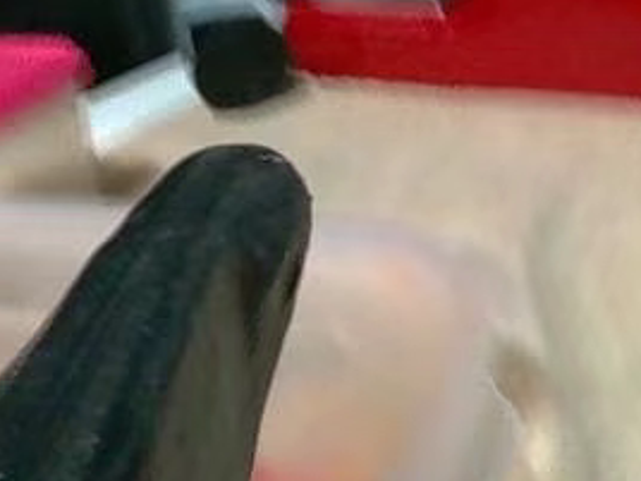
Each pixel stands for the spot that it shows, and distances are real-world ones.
Q1. dist the point at (572, 77) to the point at (10, 144)? Round it.
A1. Approx. 23 cm.

Q2. closer one? the point at (515, 391) / the point at (68, 297)
A2. The point at (68, 297).

Q3. Who's closer to the camera, the point at (613, 405) or the point at (522, 82)?
A3. The point at (613, 405).

